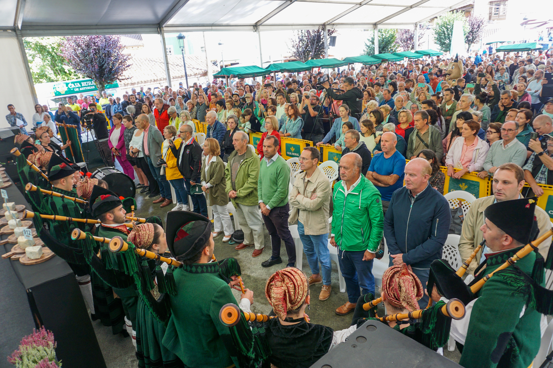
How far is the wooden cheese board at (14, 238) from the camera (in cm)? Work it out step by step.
Opposite edges: (7, 240), (36, 232)
Physical size ≈ 27.6 cm
Apparent size = √((36 - 7)² + (240 - 232)²) = 30 px
Focal length ≈ 330 px
Depth = focal length × physical size / apparent size = 330 × 27.6 / 30 = 303.6 cm
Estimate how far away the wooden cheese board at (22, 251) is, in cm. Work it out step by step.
Opposite edges: (1, 255), (43, 242)
Physical size ≈ 35.9 cm
Apparent size = √((43 - 1)² + (255 - 242)²) = 44 px
Depth = focal length × physical size / apparent size = 330 × 35.9 / 44 = 269.2 cm
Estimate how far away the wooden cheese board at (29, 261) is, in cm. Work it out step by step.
Opposite edges: (20, 263), (52, 251)
Physical size ≈ 26.4 cm
Apparent size = √((52 - 20)² + (263 - 251)²) = 34 px
Depth = focal length × physical size / apparent size = 330 × 26.4 / 34 = 256.2 cm
